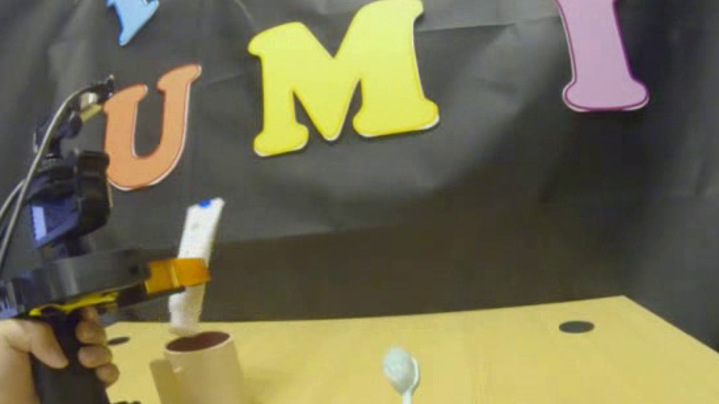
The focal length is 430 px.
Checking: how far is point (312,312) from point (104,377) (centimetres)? 56.7
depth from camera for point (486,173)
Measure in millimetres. 673
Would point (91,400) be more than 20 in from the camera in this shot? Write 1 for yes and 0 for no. 0
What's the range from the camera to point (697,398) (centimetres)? 25.2
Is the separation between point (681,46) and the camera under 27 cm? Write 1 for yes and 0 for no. 0
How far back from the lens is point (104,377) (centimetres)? 22.9
